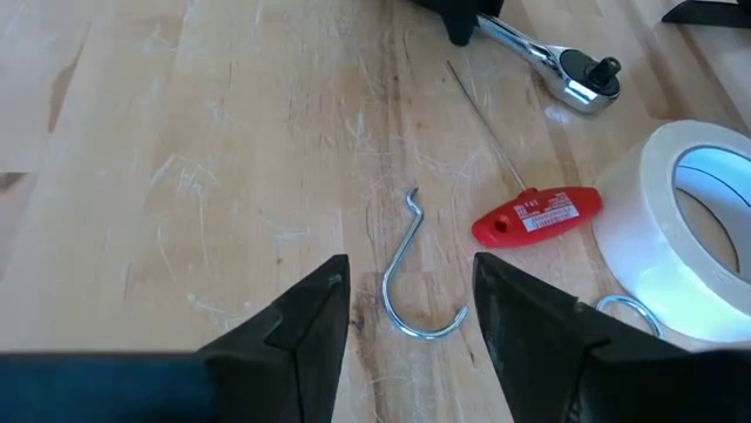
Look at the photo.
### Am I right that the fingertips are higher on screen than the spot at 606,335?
Yes.

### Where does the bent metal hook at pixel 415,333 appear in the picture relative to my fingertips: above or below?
The bent metal hook at pixel 415,333 appears below the fingertips in the picture.

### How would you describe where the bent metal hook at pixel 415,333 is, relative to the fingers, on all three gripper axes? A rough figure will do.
Right: 1 centimetre, down: 5 centimetres and forward: 4 centimetres.

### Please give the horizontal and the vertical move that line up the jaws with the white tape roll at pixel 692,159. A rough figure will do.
Right: 17 centimetres and up: 1 centimetre.

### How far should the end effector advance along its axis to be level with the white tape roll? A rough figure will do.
Approximately 12 centimetres.

